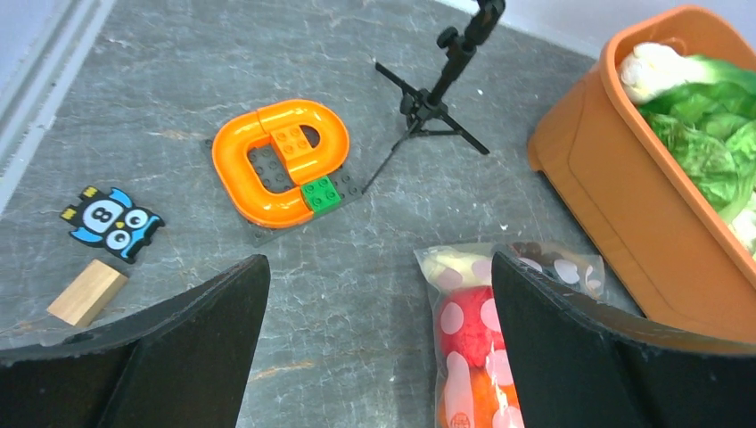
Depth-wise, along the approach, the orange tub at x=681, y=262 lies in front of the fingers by 130 mm.
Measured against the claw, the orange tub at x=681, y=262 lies right.
